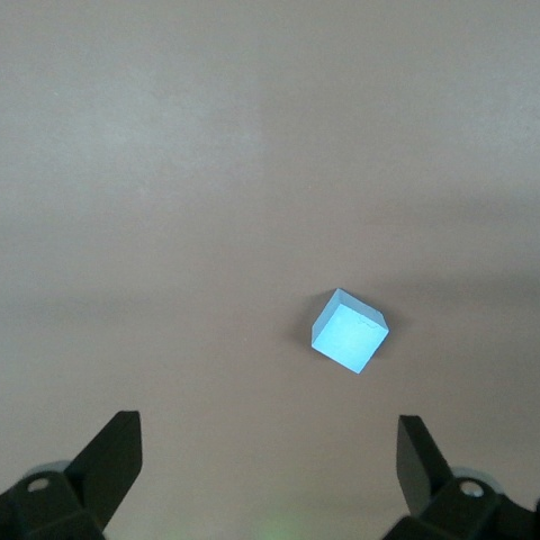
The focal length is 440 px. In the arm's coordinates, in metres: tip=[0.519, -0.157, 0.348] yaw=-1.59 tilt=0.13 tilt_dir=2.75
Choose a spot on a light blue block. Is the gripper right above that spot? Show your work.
Light blue block: at (350, 329)
Spot straight below the gripper: (302, 264)
Error right in the picture ≈ 0.051 m
Error up in the picture ≈ -0.059 m
Picture right, in the arm's axes = (cos(yaw), sin(yaw)) = (cos(-1.59), sin(-1.59)) = (-0.019, -1.000)
Picture up, in the arm's axes = (-sin(yaw), cos(yaw)) = (1.000, -0.019)
Move = error right · picture right + error up · picture up = 0.051 · (-0.019, -1.000) + (-0.059) · (1.000, -0.019) = (-0.060, -0.050) m
Goal = tip + move = (0.519, -0.157) + (-0.060, -0.050) = (0.459, -0.207) m
Length of the move = √((-0.060)² + (-0.050)²) = 0.078 m
Lined up (within 0.02 m)? 0.078 ≥ 0.02, so no
